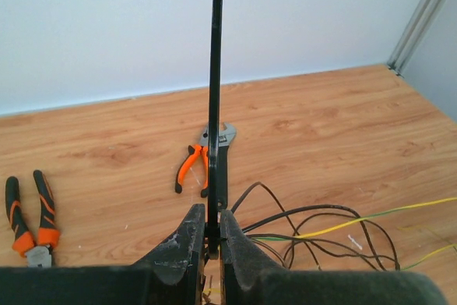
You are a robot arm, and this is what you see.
left or right to line up w/ the pliers seen at 37,252?
=> left
How far is the pliers seen at 37,252 in front of your fingers, counting only the direction they point (cm)? Just the number.
=> 8.2
